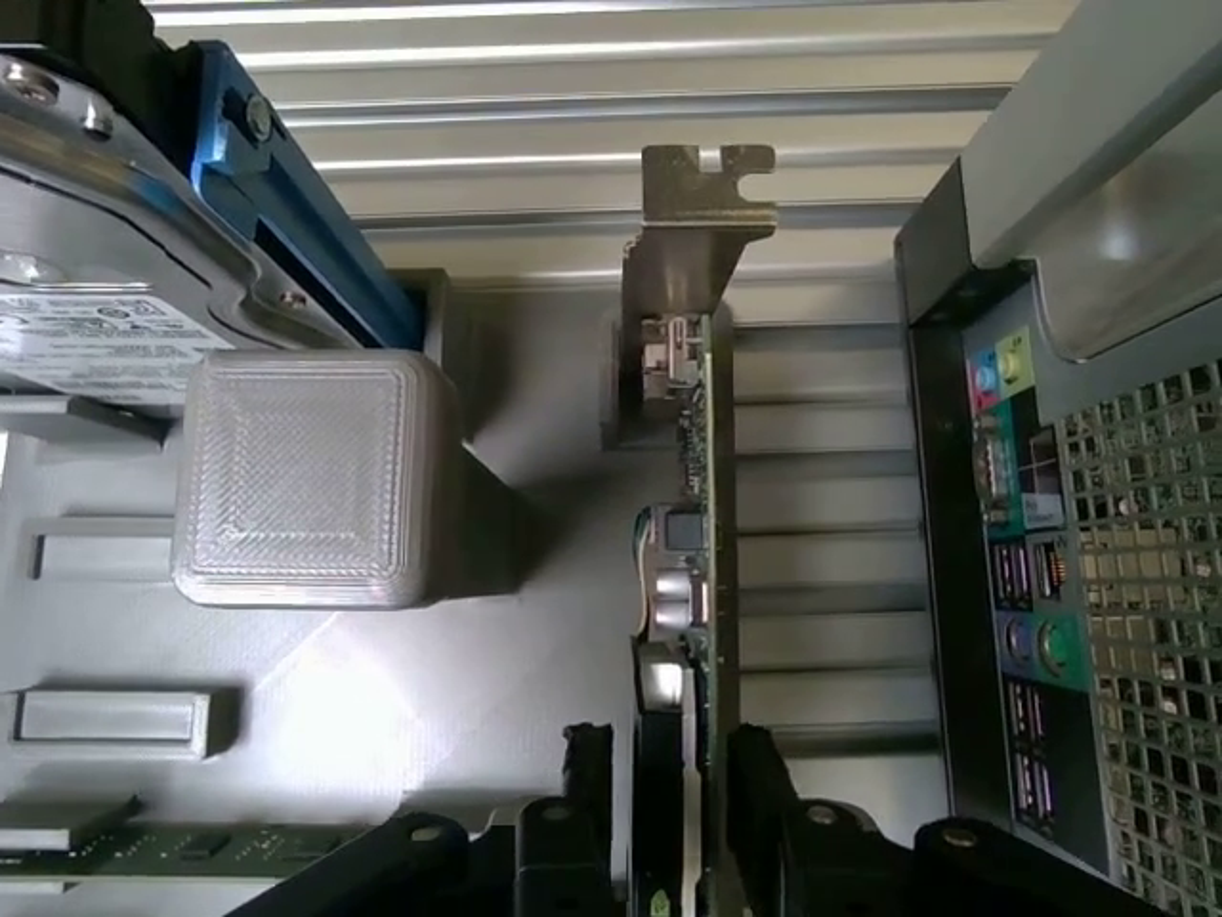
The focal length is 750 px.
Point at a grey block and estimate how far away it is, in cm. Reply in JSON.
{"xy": [308, 480], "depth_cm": 7.9}
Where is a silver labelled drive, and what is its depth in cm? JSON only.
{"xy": [77, 287], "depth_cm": 12.4}
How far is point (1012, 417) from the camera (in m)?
0.189
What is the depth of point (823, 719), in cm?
21.6
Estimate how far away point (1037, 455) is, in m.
0.178
